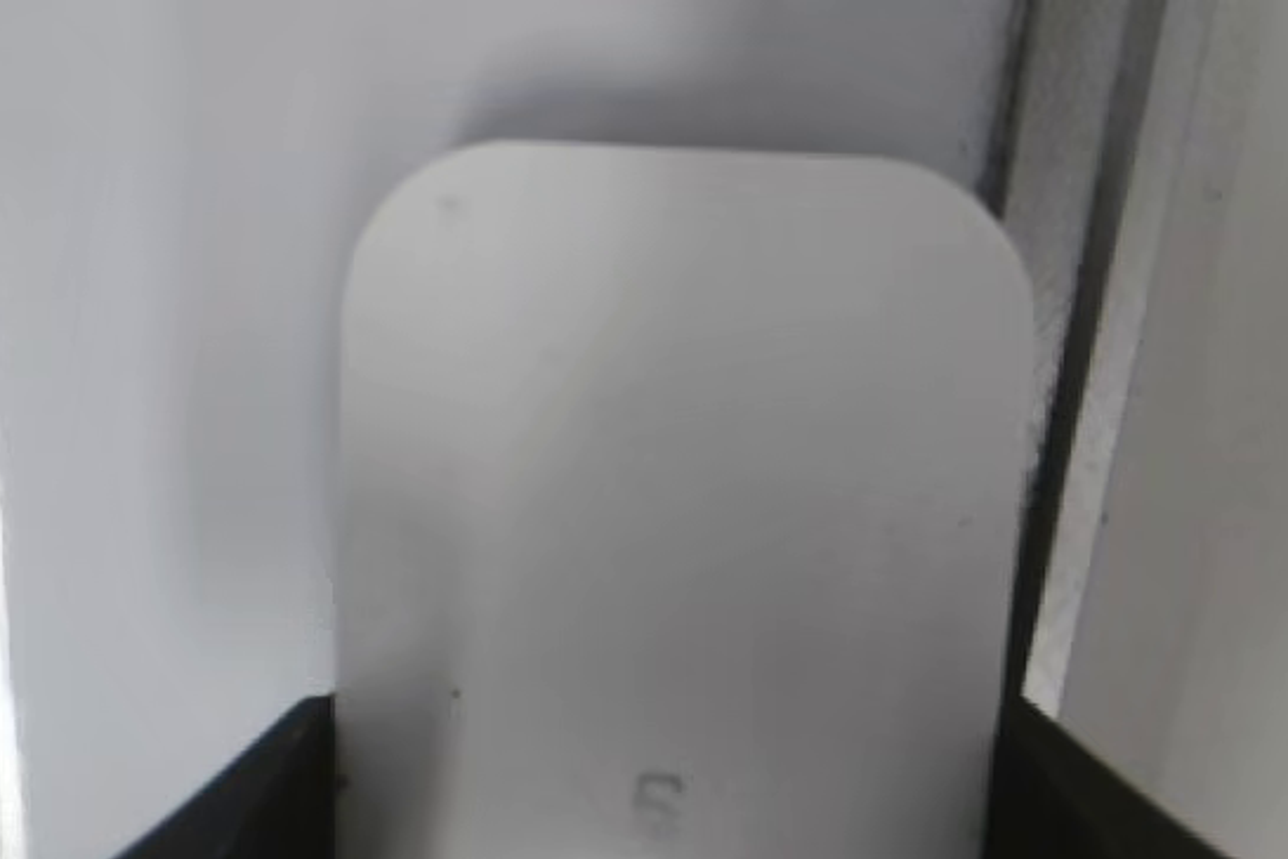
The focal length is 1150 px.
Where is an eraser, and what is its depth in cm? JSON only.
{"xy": [668, 635], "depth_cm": 10.2}
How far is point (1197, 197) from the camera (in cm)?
14.1
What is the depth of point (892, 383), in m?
0.100
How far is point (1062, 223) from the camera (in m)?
0.136
